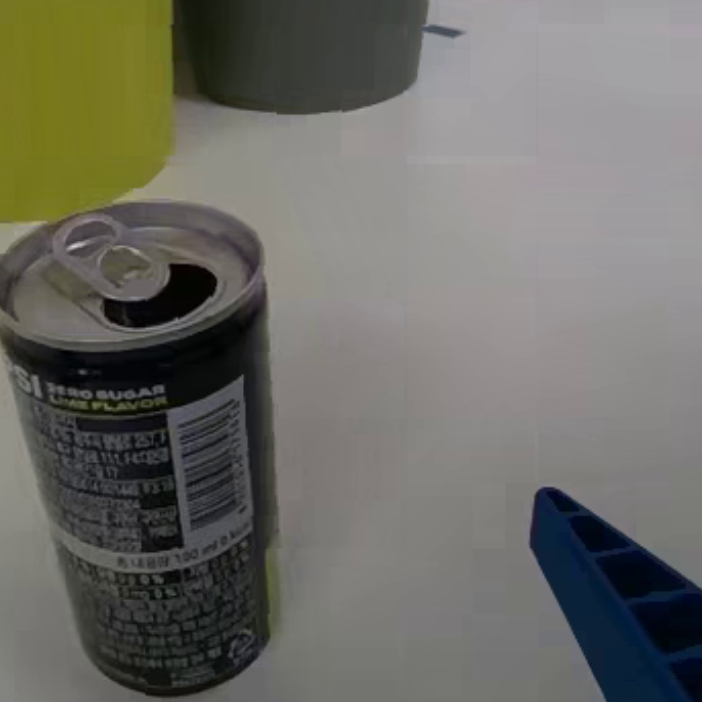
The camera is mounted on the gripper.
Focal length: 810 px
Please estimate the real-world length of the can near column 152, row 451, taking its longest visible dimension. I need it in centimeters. 11.0 centimeters
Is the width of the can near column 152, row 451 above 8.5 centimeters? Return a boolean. False
